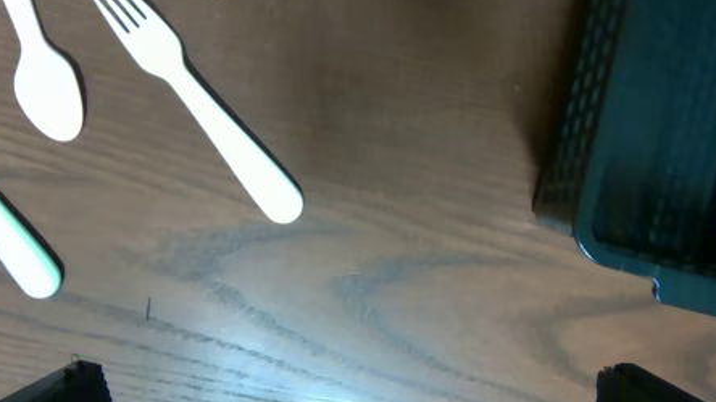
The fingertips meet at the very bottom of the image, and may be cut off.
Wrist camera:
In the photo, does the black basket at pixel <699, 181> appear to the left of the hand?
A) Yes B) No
B) No

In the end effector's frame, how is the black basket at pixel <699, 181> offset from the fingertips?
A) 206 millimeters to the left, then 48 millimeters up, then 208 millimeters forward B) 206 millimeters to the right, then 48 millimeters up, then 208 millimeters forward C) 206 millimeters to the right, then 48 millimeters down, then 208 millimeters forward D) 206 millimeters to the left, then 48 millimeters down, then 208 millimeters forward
C) 206 millimeters to the right, then 48 millimeters down, then 208 millimeters forward

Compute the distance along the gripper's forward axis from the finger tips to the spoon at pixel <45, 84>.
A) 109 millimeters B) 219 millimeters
B) 219 millimeters

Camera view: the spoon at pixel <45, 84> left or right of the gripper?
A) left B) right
A) left

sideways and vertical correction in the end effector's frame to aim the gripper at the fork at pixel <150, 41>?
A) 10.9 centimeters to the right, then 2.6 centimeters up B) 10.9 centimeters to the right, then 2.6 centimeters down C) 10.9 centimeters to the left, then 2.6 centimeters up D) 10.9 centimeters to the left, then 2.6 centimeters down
C) 10.9 centimeters to the left, then 2.6 centimeters up

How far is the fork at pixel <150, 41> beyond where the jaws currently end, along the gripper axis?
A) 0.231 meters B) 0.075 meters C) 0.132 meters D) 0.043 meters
A) 0.231 meters

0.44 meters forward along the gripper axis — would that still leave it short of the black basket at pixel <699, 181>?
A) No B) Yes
A) No

